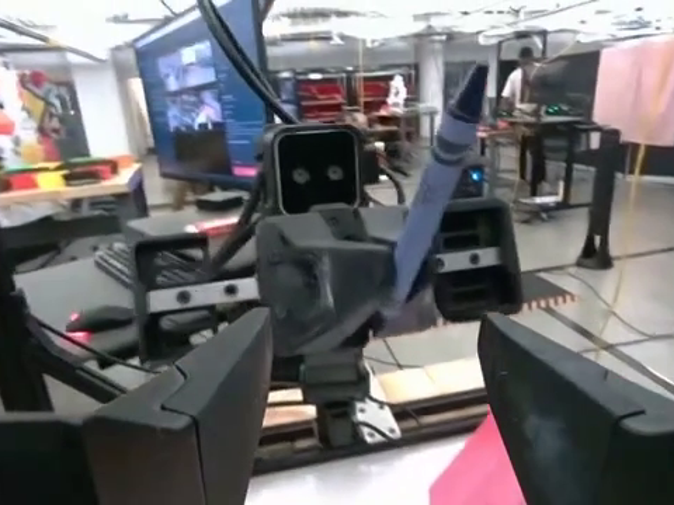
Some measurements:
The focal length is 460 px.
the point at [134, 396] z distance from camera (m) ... 0.07
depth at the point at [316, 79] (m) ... 4.88
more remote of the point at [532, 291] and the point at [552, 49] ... point at [552, 49]
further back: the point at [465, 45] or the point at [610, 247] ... point at [465, 45]
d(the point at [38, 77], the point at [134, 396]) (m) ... 4.63
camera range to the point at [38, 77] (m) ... 3.71
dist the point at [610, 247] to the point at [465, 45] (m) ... 2.75
